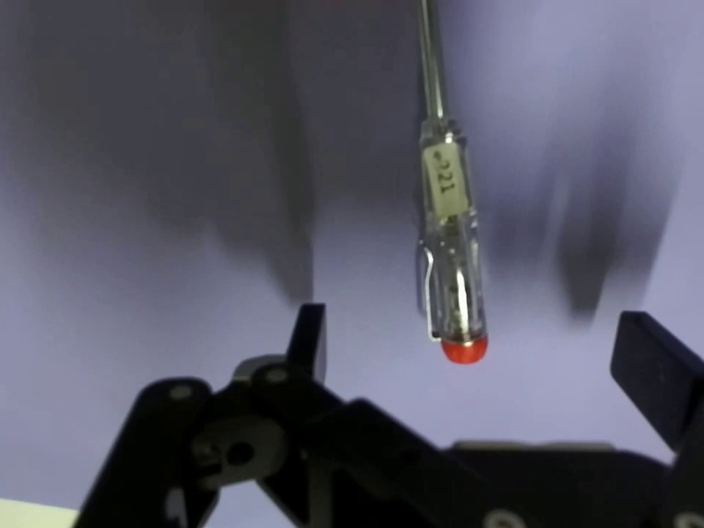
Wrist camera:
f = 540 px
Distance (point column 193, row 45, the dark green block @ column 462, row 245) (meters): no dark green block in this image
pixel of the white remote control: no white remote control visible
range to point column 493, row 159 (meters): 0.159
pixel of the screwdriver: column 455, row 242
